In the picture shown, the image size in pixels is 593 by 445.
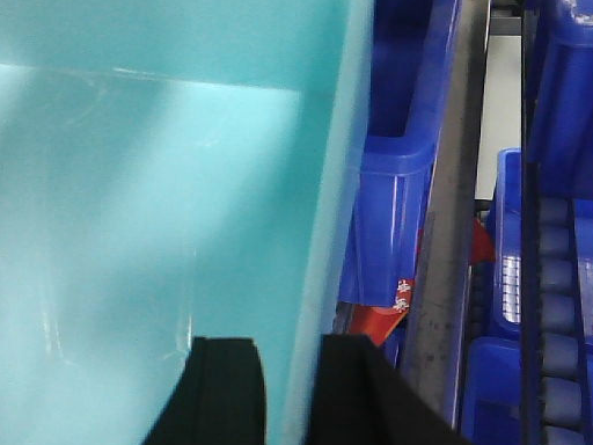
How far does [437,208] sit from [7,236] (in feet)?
1.143

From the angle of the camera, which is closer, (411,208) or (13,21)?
(13,21)

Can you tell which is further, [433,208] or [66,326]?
[433,208]

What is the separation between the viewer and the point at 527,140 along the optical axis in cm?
50.7

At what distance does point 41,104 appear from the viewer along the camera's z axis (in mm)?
235

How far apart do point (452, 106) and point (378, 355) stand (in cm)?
50.2

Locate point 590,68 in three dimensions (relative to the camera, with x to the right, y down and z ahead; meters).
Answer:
(0.206, -0.108, 0.412)

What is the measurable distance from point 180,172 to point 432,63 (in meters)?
0.207

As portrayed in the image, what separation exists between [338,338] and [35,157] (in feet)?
0.550

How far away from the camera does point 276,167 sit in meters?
0.228

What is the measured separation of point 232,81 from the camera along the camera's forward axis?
0.237 metres

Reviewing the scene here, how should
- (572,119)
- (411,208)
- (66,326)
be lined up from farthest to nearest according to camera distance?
(572,119), (411,208), (66,326)

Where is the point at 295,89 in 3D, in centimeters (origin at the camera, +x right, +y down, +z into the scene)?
(0.0, -5.6, 24.3)

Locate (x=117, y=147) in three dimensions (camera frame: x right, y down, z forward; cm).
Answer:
(-7.1, -3.0, 22.5)

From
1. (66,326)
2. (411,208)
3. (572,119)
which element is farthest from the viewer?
(572,119)

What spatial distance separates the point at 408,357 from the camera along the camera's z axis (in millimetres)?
387

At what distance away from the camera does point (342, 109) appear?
14.5 centimetres

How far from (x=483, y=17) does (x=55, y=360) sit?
2.024 feet

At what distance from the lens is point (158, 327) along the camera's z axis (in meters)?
0.214

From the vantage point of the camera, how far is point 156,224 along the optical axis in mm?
218

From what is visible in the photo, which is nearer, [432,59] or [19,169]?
[19,169]

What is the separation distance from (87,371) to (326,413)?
0.149 m

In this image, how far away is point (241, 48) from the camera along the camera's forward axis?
0.224 m
